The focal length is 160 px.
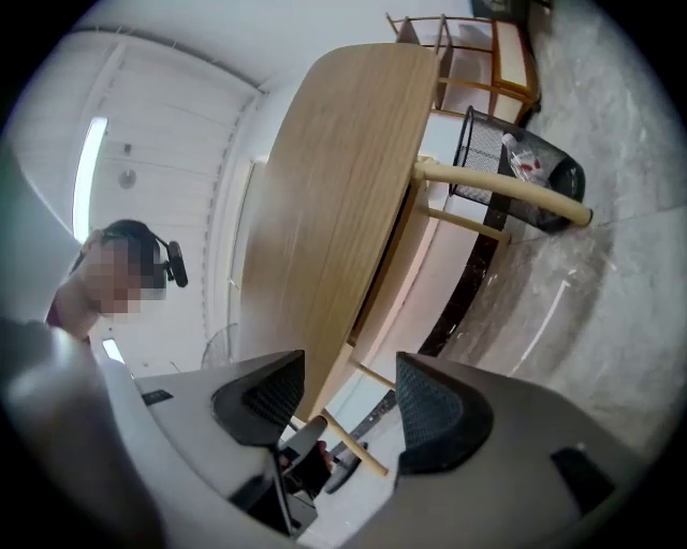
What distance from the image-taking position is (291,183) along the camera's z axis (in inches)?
4.58

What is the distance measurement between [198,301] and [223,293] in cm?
56.0

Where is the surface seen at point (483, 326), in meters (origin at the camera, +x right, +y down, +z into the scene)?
(0.447, 0.173, 0.422)

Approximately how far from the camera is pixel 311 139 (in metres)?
0.10

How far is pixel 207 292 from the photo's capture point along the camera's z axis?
2041 mm

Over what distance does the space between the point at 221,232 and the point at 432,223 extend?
236.2 centimetres

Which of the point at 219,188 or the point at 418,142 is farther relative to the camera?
the point at 219,188

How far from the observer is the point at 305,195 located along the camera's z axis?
4.47 inches

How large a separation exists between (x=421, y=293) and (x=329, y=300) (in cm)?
73.6

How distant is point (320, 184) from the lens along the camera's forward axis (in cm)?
10.8

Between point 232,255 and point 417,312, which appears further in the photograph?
point 232,255

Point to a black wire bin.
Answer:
(514,173)

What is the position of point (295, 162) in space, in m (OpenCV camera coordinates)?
(-0.040, -0.089, 0.112)

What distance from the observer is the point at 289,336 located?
14.2cm

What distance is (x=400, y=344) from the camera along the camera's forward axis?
0.81 m

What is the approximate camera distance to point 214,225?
1.77 meters

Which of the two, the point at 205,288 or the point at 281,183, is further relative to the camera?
the point at 205,288

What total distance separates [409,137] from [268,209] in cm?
12.1
